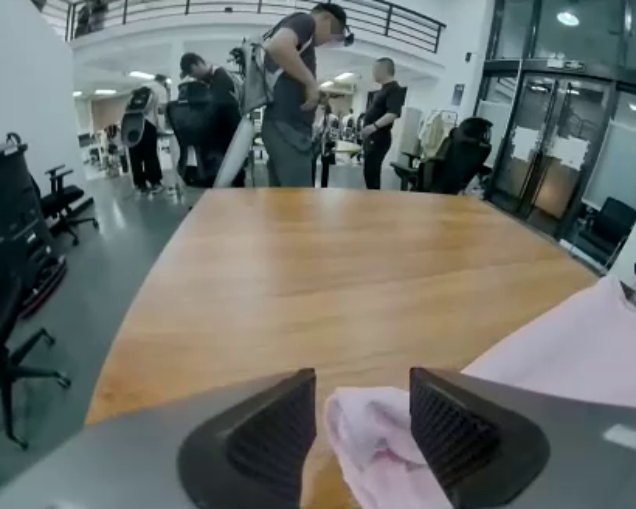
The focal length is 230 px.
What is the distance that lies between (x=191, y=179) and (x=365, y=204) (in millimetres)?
1793

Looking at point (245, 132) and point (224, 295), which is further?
point (245, 132)

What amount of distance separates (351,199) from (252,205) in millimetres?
276

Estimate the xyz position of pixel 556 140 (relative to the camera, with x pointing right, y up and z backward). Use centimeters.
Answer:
(351.2, 179.8, -223.5)

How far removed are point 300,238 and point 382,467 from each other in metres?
0.384

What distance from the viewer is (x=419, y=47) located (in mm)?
3788

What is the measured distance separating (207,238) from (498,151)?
4.890 metres

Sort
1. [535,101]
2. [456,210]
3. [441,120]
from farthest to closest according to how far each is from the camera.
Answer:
[441,120] → [535,101] → [456,210]

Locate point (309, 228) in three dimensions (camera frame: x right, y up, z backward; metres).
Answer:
(-0.018, 0.054, -0.490)

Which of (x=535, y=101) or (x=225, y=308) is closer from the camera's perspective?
(x=225, y=308)

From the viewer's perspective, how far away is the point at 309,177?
4.309 ft

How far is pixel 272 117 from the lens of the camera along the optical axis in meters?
1.116

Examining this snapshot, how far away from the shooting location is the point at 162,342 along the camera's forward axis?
243 mm

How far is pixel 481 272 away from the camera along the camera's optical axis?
376mm

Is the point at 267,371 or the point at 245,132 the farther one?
the point at 245,132

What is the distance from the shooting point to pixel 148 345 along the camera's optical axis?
0.237 m

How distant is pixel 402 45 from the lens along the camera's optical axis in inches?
143.76

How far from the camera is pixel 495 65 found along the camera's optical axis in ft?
9.595

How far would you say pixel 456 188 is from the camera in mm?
1444

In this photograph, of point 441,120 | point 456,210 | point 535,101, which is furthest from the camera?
point 441,120

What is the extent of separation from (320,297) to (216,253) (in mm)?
205

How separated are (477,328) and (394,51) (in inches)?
224.47

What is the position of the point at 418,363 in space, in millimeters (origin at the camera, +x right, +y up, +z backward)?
(105, -119, -222)
